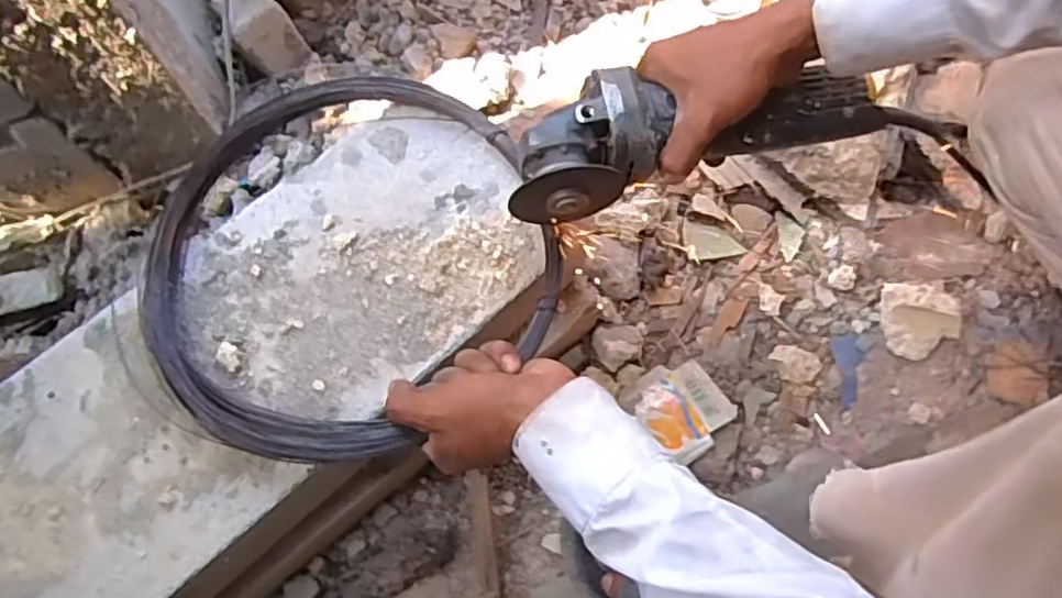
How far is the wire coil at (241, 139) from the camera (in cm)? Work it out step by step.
Edges: (144, 269), (563, 269)
Actual size ≈ 30.4 cm
Size in pixels = 563 - 144 = 419 px
Focal length ≈ 700 px
Distance = focal length * actual size / size in pixels = 700 * 30.4 / 419 = 50.8 cm
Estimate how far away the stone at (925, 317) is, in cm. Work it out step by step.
Edges: (879, 321), (962, 321)
Actual size ≈ 7.6 cm
Size in pixels = 962 - 879 = 83 px
Distance = focal length * actual size / size in pixels = 700 * 7.6 / 83 = 64.1 cm
